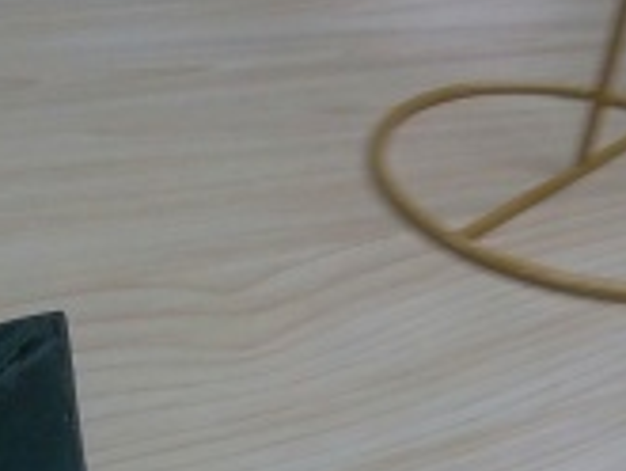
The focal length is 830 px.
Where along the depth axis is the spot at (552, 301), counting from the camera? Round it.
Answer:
About 24cm
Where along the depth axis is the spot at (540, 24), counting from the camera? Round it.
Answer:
About 46cm
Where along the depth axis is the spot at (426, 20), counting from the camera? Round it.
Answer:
About 45cm
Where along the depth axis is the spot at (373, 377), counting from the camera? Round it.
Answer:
About 21cm
